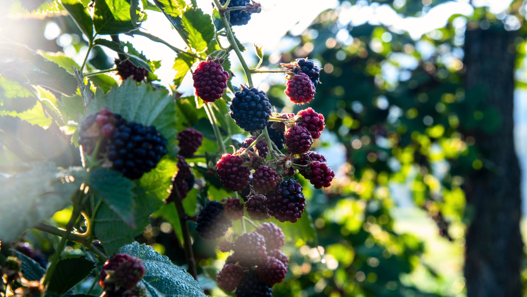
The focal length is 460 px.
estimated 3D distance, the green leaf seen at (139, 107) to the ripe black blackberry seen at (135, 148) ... 0.8 in
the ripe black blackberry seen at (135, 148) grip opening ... 0.9 in
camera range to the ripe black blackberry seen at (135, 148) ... 6.6 in
